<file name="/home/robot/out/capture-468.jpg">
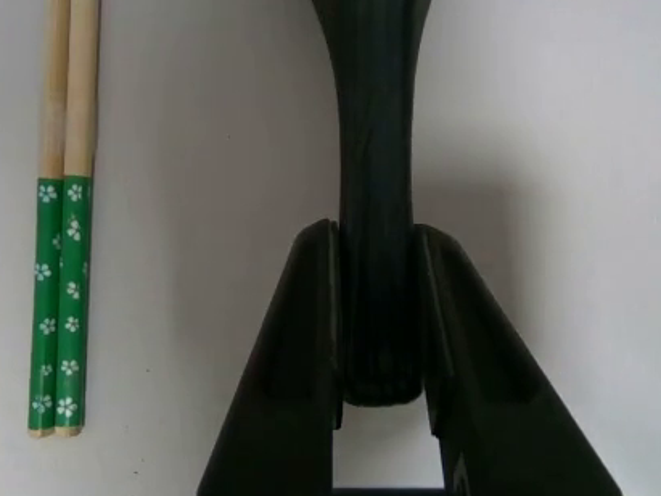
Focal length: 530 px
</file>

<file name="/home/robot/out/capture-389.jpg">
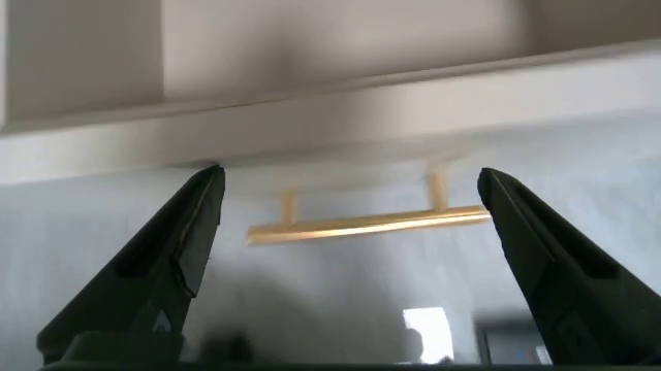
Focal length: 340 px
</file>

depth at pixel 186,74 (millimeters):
307
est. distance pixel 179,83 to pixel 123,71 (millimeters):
71
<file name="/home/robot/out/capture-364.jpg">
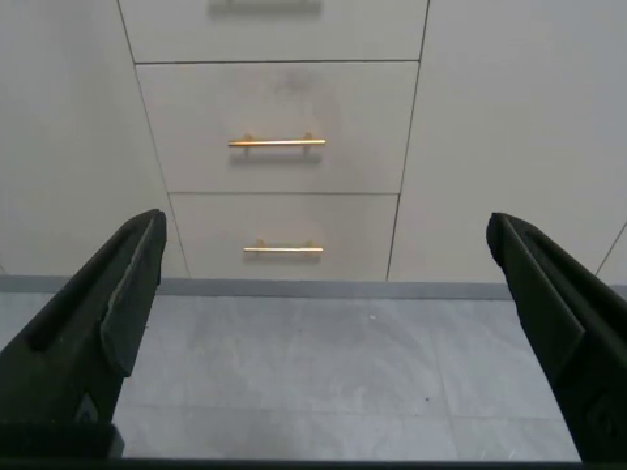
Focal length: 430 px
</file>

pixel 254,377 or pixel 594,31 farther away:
pixel 254,377
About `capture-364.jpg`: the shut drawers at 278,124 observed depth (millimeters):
683
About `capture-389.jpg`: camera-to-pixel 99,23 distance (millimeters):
221
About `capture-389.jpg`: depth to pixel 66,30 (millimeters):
193
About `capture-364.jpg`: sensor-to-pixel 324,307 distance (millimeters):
949
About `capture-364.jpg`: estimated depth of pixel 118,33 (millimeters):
581
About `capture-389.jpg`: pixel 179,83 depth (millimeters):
306
